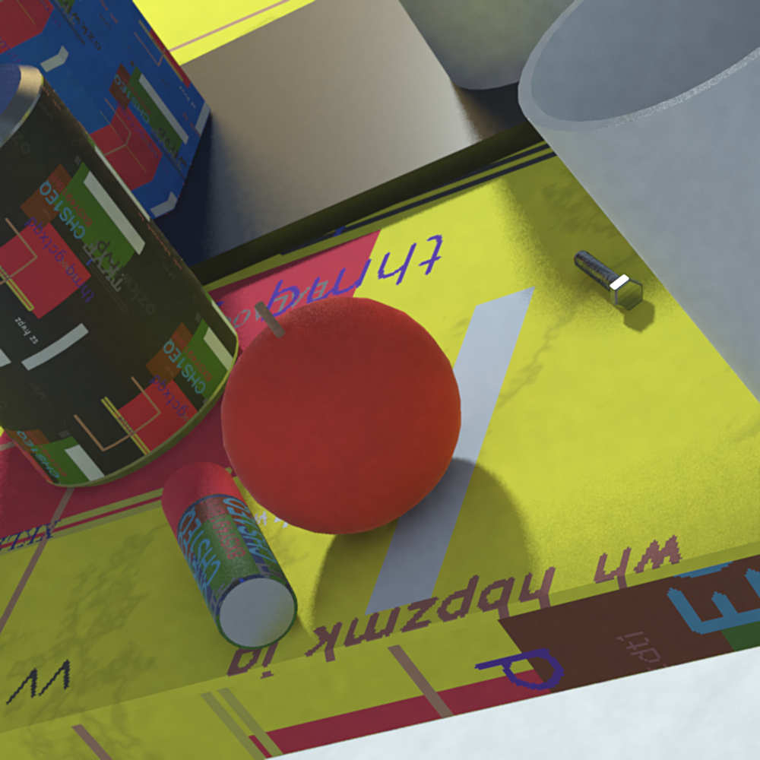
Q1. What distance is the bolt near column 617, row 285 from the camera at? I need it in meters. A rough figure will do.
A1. The estimated depth of the bolt near column 617, row 285 from the camera is 0.63 m.

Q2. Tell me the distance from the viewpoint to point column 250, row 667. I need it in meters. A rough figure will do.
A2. The picture puts point column 250, row 667 at a depth of 0.60 m.

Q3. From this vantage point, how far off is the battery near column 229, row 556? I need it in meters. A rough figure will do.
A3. The battery near column 229, row 556 is at a depth of 0.60 m.

